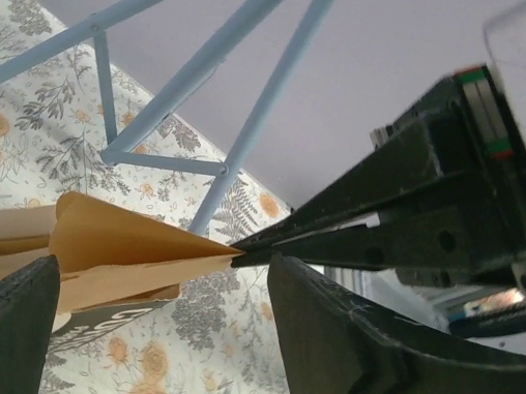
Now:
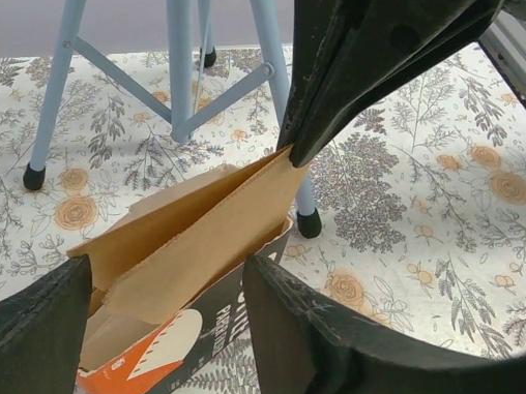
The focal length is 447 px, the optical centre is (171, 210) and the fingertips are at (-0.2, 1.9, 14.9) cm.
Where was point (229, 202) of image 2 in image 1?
[175, 264]
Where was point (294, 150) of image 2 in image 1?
[242, 257]
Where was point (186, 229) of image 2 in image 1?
[130, 264]
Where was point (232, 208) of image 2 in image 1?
[169, 269]
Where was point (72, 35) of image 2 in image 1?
[105, 26]
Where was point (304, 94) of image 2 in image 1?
[286, 233]
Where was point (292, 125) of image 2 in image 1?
[257, 242]
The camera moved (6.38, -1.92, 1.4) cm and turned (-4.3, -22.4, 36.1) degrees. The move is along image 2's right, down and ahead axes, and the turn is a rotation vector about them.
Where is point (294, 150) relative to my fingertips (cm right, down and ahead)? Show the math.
Same point in image 1: (242, 257)
Lens distortion: small
Without the rotation = (242, 257) rotated by (4.3, 22.4, -36.1) degrees = (437, 111)
Parallax in x = 437 - 294 = 143 px
Pixels from centre = 437 - 171 = 266 px
Depth = (focal length * move right - pixels from centre * move ahead) / parallax = (447 * 6.38 - 266 * 1.4) / 143 = (2851.86 - 372.4) / 143 = 2479.46 / 143 = 17.3 cm
Right of the camera = (x - centre x) * depth / focal length = (294 - 171) * 17.3 / 447 = 4.8 cm
Down from the camera = (y - centre y) * depth / focal length = (150 - 210) * 17.3 / 447 = -2.3 cm
From the fingertips = (right, down, depth) - fingertips = (4.8, -2.3, 17.3) - (-0.2, 1.9, 14.9) = (5.0, -4.2, 2.4) cm
Would closing now pinch that exact spot? no
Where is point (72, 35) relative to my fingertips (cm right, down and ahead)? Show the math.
Same point in image 1: (105, 26)
Lens distortion: small
Without the rotation = (105, 26) rotated by (4.3, 22.4, -36.1) degrees = (163, 15)
Parallax in x = 163 - 72 = 91 px
Pixels from centre = 163 - 171 = -8 px
Depth = (focal length * move right - pixels from centre * move ahead) / parallax = (447 * 6.38 - (-8) * 1.4) / 91 = (2851.86 - (-11.2)) / 91 = 2863.06 / 91 = 31.5 cm
Right of the camera = (x - centre x) * depth / focal length = (72 - 171) * 31.5 / 447 = -7.0 cm
Down from the camera = (y - centre y) * depth / focal length = (35 - 210) * 31.5 / 447 = -12.3 cm
From the fingertips = (right, down, depth) - fingertips = (-7.0, -12.3, 31.5) - (-0.2, 1.9, 14.9) = (-6.8, -14.2, 16.6) cm
Would closing now pinch that exact spot? no
